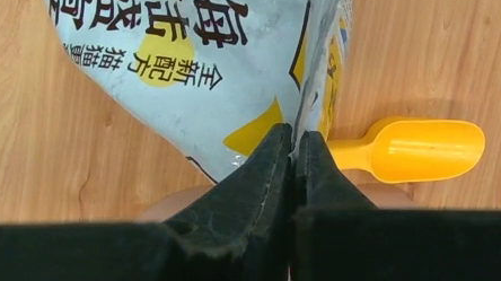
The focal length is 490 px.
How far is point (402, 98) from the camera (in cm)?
47.3
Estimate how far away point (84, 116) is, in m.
0.360
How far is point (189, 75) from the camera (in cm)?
16.9
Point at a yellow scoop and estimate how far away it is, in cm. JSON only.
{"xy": [411, 150], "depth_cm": 43.3}
